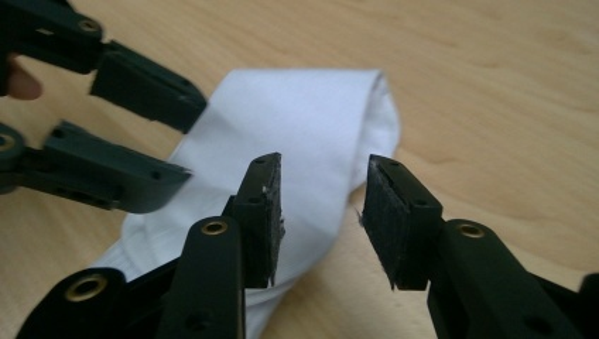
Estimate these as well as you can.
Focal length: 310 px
Question: I need to know which of the spot at pixel <175, 48> and the sock at <283, 141> is farther from the camera.
Answer: The spot at pixel <175, 48>

Question: For this image, determine the depth of the spot at pixel <365, 290>.
Answer: 13.7 cm

Question: does the spot at pixel <513, 139> exceed 13 cm in distance from the camera
Answer: Yes

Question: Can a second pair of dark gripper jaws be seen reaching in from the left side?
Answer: Yes, another pair of dark jaws reaches in from the left.

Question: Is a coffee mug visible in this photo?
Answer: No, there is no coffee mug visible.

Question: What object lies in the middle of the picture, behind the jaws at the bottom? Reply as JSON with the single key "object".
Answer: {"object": "folded white fabric item, likely a sock"}

Question: I need to know which is nearer the camera, the spot at pixel <19, 174> or the spot at pixel <348, 278>.
Answer: The spot at pixel <19, 174>

